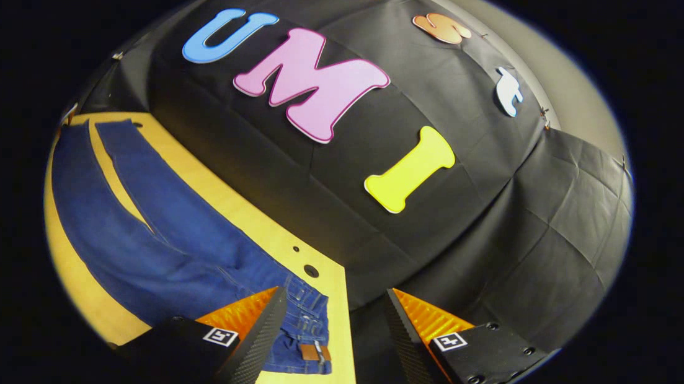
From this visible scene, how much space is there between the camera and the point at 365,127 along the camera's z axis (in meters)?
0.483

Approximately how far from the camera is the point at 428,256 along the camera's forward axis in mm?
663

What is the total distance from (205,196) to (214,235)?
15.8 centimetres

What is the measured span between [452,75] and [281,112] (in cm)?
56.0

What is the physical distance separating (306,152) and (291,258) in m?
0.327

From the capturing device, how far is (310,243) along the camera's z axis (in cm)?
61.2

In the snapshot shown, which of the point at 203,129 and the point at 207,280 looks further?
the point at 203,129

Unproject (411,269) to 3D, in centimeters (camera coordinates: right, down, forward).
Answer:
(27.4, 33.5, 68.1)

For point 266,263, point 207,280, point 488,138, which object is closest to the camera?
point 207,280

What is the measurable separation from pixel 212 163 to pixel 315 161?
32.3 cm

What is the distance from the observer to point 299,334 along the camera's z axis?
10.72 inches

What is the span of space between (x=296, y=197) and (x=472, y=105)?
0.673m

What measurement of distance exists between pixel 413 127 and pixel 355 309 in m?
0.771

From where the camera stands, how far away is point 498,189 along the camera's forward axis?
61.7cm

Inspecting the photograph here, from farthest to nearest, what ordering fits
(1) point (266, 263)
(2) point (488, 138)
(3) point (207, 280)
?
(2) point (488, 138) → (1) point (266, 263) → (3) point (207, 280)

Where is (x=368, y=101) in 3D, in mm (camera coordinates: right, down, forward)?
(71, -266, 465)

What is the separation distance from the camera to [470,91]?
19.37 inches

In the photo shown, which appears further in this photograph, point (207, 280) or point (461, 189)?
point (461, 189)

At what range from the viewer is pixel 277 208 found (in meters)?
0.561

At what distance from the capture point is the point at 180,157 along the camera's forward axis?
453 mm

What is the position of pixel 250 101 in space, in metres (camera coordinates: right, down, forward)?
(-0.231, -0.274, 0.427)

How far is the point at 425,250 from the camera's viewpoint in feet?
2.126
